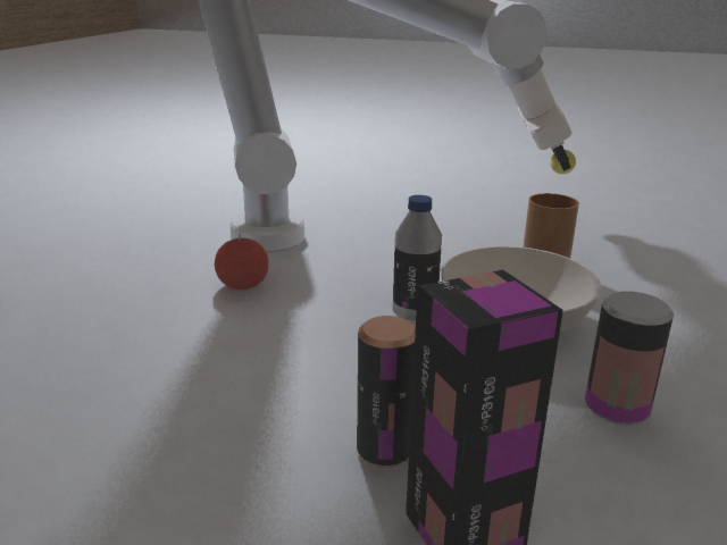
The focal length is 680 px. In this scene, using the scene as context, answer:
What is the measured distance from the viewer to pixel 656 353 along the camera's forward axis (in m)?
0.652

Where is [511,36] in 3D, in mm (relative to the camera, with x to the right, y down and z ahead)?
(217, -346, 997)

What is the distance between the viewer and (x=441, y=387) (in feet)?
1.556

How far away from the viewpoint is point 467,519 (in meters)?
0.498

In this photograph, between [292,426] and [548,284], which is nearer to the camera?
[292,426]

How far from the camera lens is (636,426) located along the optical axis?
0.686 meters

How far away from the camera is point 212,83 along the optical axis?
2500 mm

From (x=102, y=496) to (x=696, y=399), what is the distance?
1.980ft

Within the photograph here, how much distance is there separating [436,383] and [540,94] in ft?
2.397

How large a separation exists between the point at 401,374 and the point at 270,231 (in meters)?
0.538

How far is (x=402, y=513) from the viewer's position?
0.574 m

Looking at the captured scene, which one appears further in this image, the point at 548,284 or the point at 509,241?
the point at 509,241

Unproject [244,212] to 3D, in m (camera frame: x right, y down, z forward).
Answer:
(-0.192, -0.097, 1.100)

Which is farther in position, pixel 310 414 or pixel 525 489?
pixel 310 414

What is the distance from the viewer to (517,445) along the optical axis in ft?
1.603

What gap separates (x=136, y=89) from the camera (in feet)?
7.787

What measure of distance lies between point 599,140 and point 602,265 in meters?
0.845
